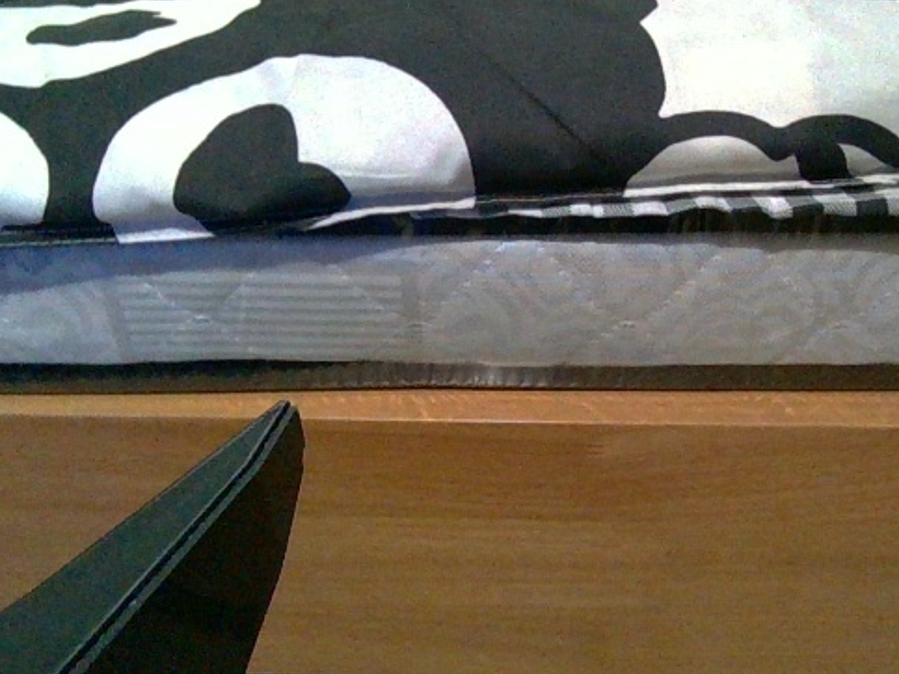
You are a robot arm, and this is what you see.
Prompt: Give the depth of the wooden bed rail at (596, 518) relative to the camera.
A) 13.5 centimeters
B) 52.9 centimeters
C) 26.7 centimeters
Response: C

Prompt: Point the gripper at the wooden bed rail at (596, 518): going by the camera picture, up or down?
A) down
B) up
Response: A

